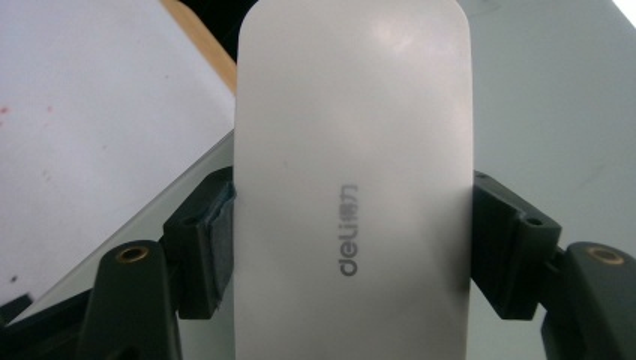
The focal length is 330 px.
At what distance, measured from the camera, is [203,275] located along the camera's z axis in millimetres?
70

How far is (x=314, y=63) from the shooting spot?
86 mm

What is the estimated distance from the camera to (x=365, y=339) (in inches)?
3.32

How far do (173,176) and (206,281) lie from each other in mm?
206

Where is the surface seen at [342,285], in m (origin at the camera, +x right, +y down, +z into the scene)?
(0.007, 0.028, 0.085)

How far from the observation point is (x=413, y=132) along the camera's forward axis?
85 millimetres

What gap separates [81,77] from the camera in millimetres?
248

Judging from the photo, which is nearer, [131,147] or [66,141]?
[66,141]

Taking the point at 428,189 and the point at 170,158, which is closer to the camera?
the point at 428,189

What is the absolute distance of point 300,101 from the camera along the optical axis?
86mm

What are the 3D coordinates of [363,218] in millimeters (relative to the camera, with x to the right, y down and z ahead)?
(12, 10, 84)

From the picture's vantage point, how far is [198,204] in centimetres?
7.5

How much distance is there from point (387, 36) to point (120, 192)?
203 mm

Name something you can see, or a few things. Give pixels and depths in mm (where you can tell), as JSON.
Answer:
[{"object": "board", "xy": [554, 113]}, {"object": "eraser", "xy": [353, 150], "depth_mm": 85}]

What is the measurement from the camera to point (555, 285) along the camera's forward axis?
6.7cm

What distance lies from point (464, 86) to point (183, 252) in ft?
0.262

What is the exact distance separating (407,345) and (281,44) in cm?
8.6

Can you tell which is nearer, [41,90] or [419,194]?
[419,194]
